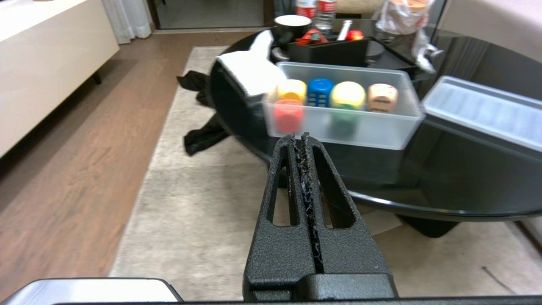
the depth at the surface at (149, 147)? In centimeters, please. I'd say 112.9 cm.
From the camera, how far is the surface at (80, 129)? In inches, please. Around 47.8 in.
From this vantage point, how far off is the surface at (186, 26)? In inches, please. That's 87.1 in.
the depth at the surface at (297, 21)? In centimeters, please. The depth is 71.1 cm.
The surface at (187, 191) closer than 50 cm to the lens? no
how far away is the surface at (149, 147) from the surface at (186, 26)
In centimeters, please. About 147.1 cm apart.
